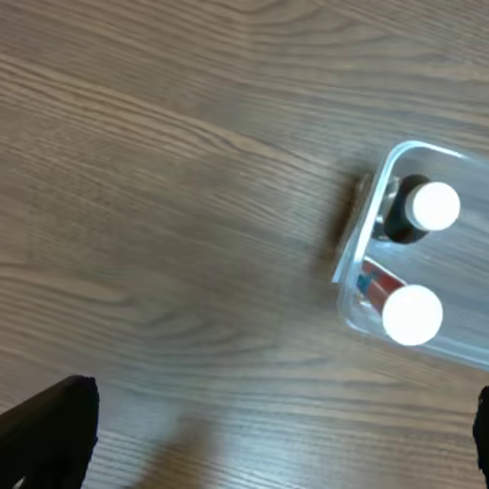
(1) Any idea how wide the white cap at x=412, y=317 is?
Solution: I'd say 3.3 centimetres.
(2) i need the depth for the white cap at x=412, y=317
Solution: Roughly 24.8 centimetres.
